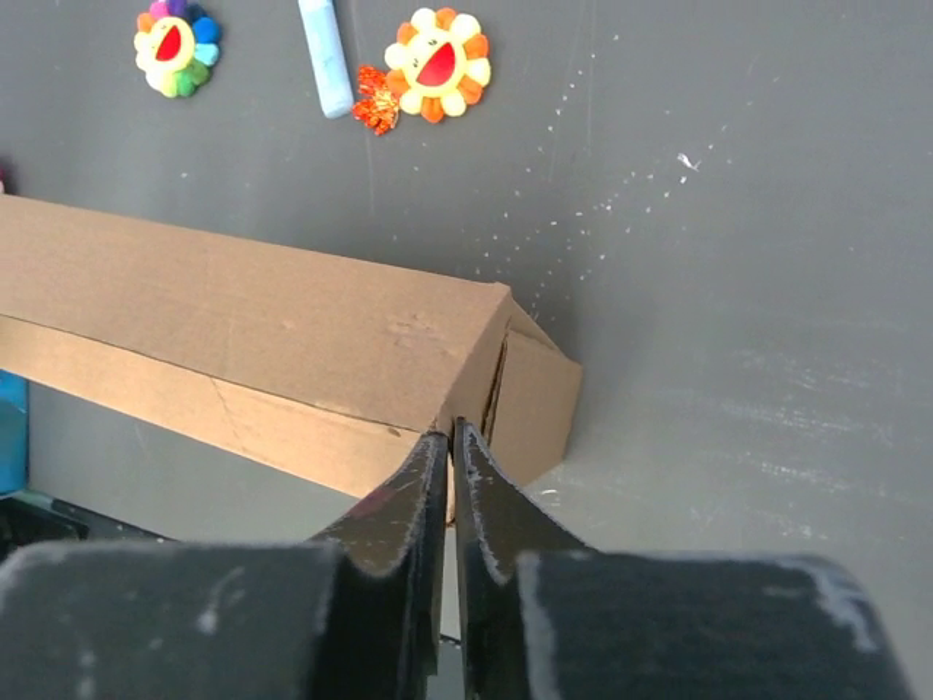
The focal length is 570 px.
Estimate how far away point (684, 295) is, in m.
0.322
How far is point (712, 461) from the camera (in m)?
0.315
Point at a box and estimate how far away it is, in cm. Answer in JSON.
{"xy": [306, 363], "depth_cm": 16.4}
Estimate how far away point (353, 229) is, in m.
0.394
